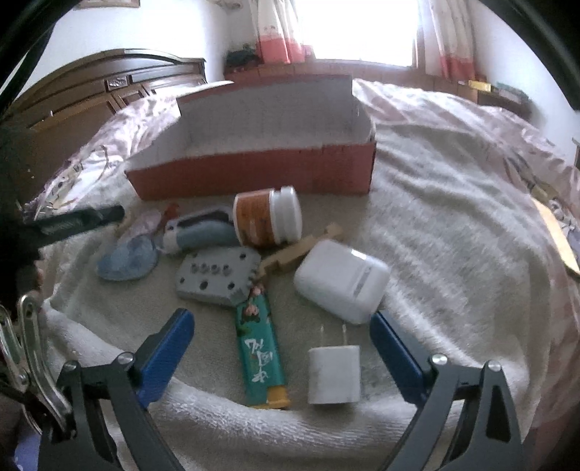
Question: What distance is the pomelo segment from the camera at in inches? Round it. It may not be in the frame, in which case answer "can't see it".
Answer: can't see it

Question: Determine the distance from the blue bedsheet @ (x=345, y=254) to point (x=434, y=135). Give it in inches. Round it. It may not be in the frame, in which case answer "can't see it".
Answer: can't see it

